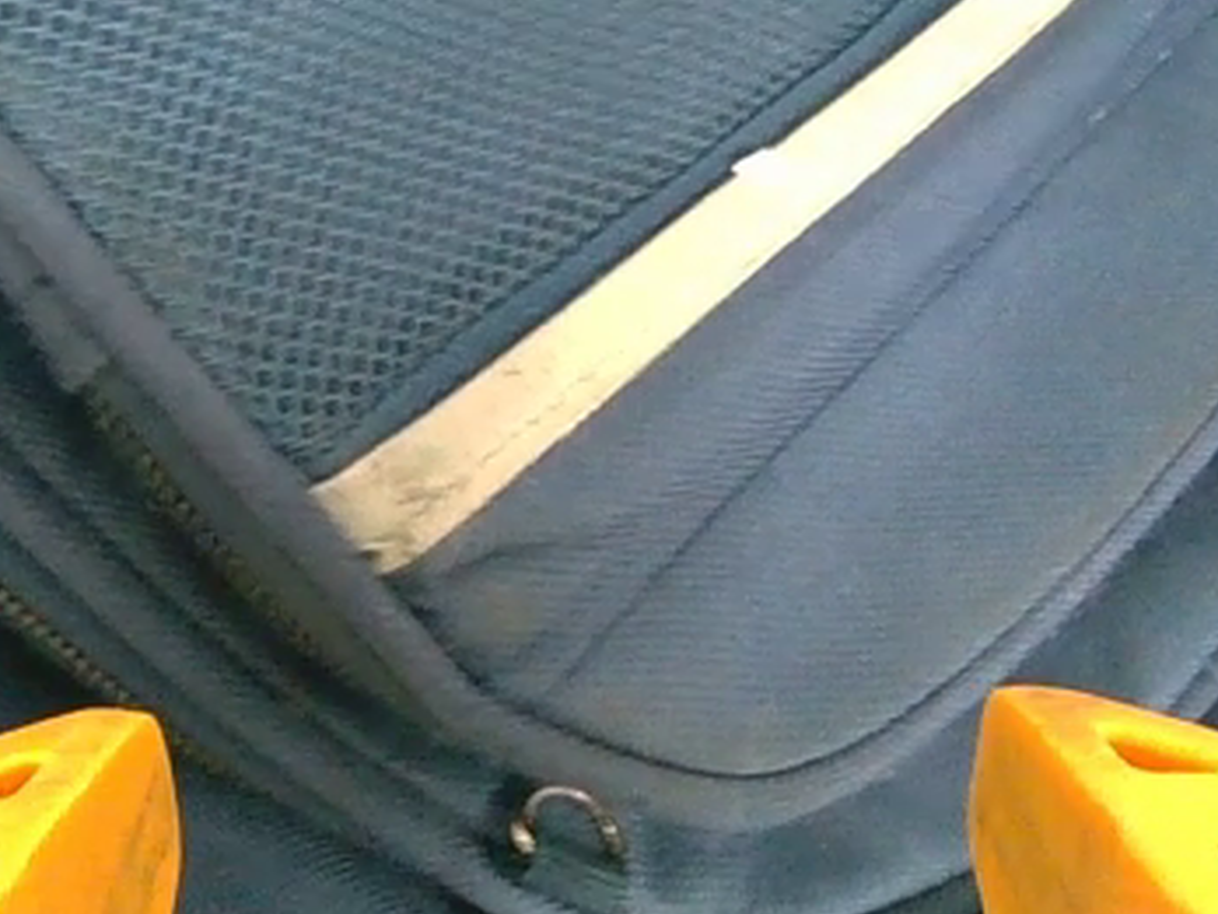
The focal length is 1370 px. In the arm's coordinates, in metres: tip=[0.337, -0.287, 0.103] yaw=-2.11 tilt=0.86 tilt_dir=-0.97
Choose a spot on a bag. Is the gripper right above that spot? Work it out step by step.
Bag: at (589, 236)
Spot straight below the gripper: (355, 736)
Offset right in the image: about 0.012 m
Offset up in the image: about 0.046 m
Image right, in the arm's axes = (cos(yaw), sin(yaw)) = (cos(-2.11), sin(-2.11)) = (-0.513, -0.858)
Image up, in the arm's axes = (-sin(yaw), cos(yaw)) = (0.858, -0.513)
Move = offset right * image right + offset up * image up = 0.012 * (-0.513, -0.858) + 0.046 * (0.858, -0.513) = (0.033, -0.034) m
Goal = tip + move = (0.337, -0.287) + (0.033, -0.034) = (0.370, -0.321) m
Distance to move = sqrt(0.033^2 + (-0.034)^2) = 0.047 m
Lined up (within 0.02 m)? 0.047 >= 0.02, so no
